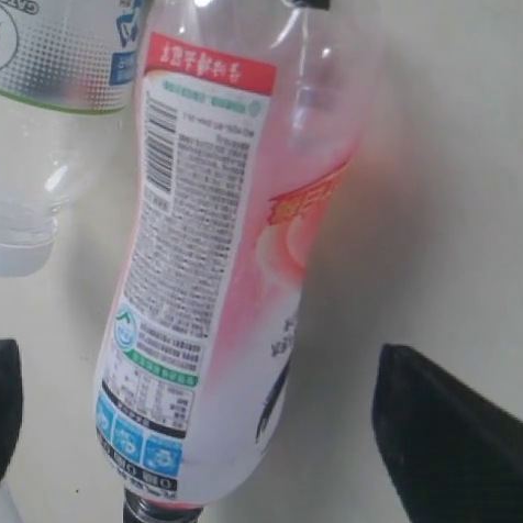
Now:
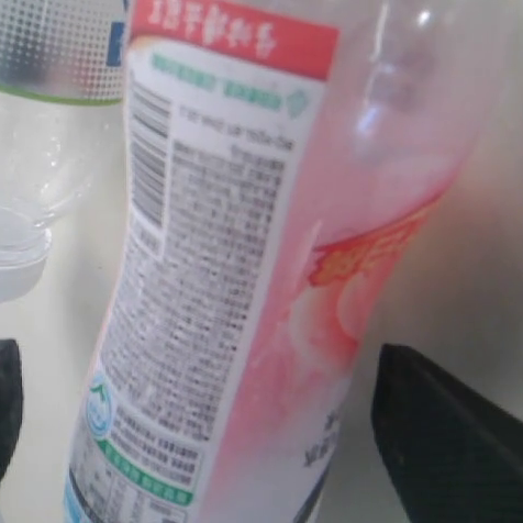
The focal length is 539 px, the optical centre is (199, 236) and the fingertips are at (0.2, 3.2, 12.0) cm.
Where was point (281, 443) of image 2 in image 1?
[255, 337]
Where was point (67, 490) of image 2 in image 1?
[100, 397]
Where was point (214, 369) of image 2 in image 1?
[209, 287]
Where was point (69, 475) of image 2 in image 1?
[102, 385]
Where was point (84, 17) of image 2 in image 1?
[94, 50]
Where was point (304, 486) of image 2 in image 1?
[273, 372]
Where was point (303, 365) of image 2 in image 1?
[267, 281]
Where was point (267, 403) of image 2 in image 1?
[244, 309]
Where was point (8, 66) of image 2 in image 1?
[39, 87]
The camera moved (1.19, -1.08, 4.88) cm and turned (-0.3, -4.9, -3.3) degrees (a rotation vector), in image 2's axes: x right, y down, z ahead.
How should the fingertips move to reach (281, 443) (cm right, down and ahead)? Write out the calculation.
In image 1: (255, 337)
Lens distortion: small
With the camera's turn undone = (255, 337) rotated by (0.3, 4.9, 3.3) degrees = (296, 340)
Disparity in y = 340 - 443 = -103 px
Pixels from centre = 340 - 236 = 104 px
Depth = (focal length * move down - pixels from centre * move ahead) / disparity = (539 * (-1.08) - 104 * 4.88) / (-103) = (-582.12 - 507.52) / (-103) = -1089.64 / (-103) = 10.6 cm
Right of the camera = (x - centre x) * depth / focal length = (281 - 199) * 10.6 / 539 = 1.6 cm
Down from the camera = (y - centre y) * depth / focal length = (443 - 236) * 10.6 / 539 = 4.1 cm
Offset = (right, down, depth) - fingertips = (1.6, 4.1, 10.6) - (0.2, 3.2, 12.0) = (1.4, 0.9, -1.4) cm
Between the fingers? yes
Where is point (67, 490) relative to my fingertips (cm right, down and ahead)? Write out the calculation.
In image 1: (100, 397)
Lens distortion: small
With the camera's turn undone = (100, 397) rotated by (0.3, 4.9, 3.3) degrees = (138, 387)
Disparity in y = 387 - 490 = -103 px
Pixels from centre = 387 - 236 = 151 px
Depth = (focal length * move down - pixels from centre * move ahead) / disparity = (539 * (-1.08) - 151 * 4.88) / (-103) = (-582.12 - 736.88) / (-103) = -1319 / (-103) = 12.8 cm
Right of the camera = (x - centre x) * depth / focal length = (67 - 199) * 12.8 / 539 = -3.1 cm
Down from the camera = (y - centre y) * depth / focal length = (490 - 236) * 12.8 / 539 = 6.0 cm
Offset = (right, down, depth) - fingertips = (-3.1, 6.0, 12.8) - (0.2, 3.2, 12.0) = (-3.3, 2.8, 0.8) cm
Between the fingers? no
